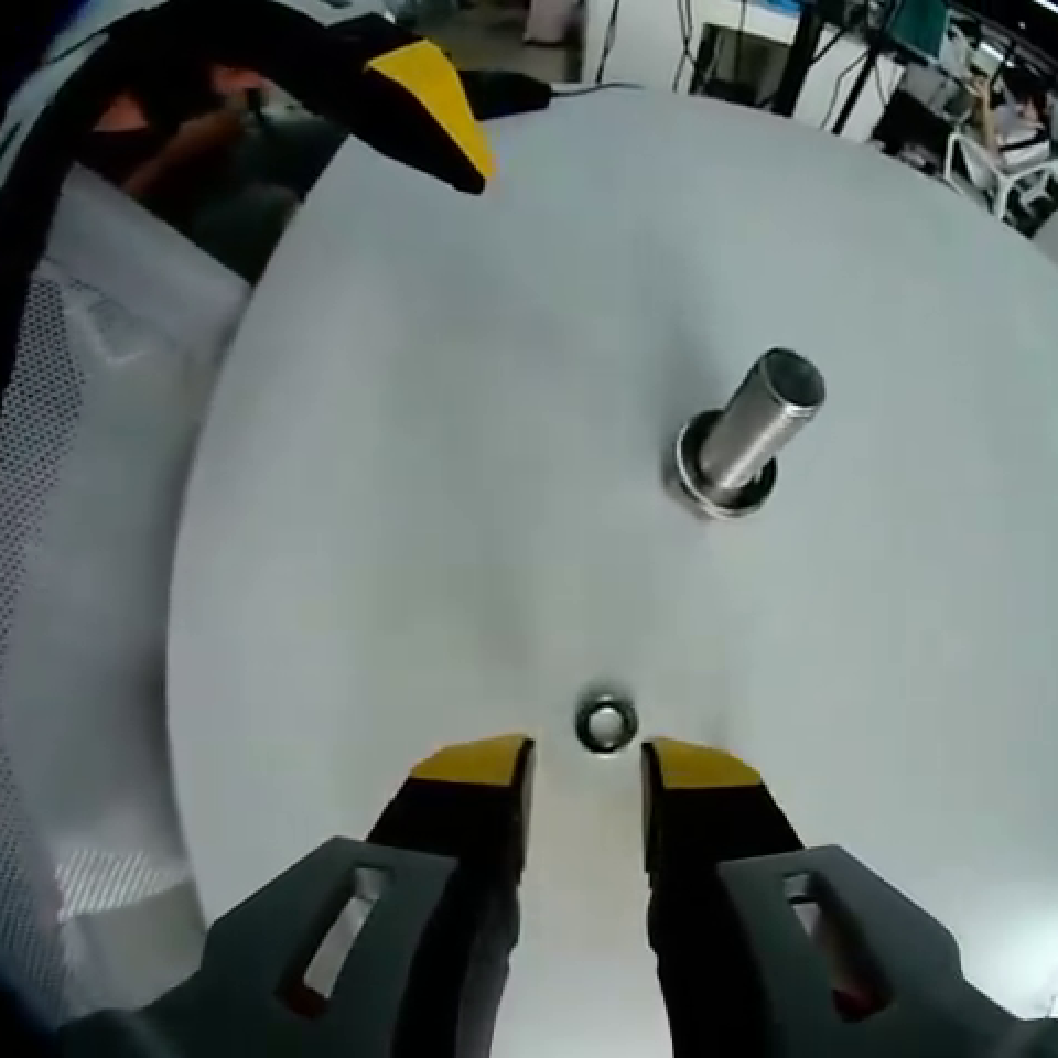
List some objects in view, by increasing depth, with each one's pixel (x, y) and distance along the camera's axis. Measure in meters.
metal bolt: [724, 459]; 0.127 m
small metal nut: [607, 721]; 0.135 m

